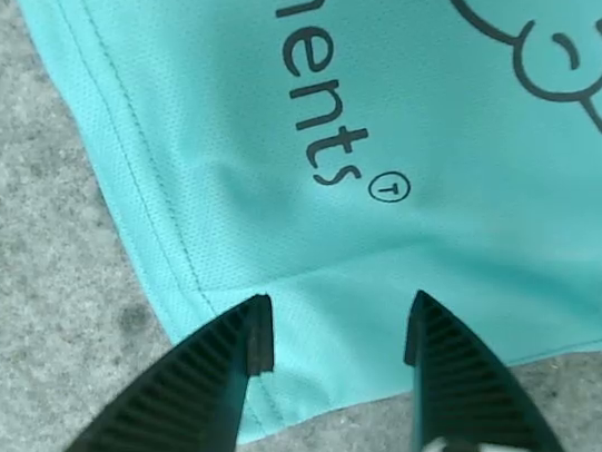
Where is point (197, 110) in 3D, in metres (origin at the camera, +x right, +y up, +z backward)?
(-0.030, 0.033, -0.144)

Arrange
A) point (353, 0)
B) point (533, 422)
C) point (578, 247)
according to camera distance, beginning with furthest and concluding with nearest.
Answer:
point (578, 247)
point (353, 0)
point (533, 422)

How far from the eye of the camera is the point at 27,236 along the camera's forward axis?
6.29 inches

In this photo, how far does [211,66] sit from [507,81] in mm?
83

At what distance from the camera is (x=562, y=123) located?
0.482ft

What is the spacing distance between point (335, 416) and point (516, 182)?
0.355 feet

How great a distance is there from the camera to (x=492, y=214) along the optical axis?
0.512 ft

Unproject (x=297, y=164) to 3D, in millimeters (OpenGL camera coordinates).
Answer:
(-1, 18, -151)

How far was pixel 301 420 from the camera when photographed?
0.609ft

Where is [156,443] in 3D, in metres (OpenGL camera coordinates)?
(-0.025, -0.037, -0.087)

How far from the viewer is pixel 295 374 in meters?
0.178

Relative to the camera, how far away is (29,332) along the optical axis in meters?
0.174

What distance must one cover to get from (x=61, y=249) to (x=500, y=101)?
141mm

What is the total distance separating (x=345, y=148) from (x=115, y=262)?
0.083 meters

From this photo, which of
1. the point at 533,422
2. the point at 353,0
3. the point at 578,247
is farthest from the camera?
the point at 578,247

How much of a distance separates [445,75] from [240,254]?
0.081 m

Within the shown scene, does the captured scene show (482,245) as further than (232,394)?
Yes

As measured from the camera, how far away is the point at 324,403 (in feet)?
0.598

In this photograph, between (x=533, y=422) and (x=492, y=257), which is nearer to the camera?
(x=533, y=422)

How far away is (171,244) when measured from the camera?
0.527ft

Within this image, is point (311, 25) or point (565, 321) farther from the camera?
point (565, 321)

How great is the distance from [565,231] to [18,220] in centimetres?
17.1

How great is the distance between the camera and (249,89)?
14.2 centimetres
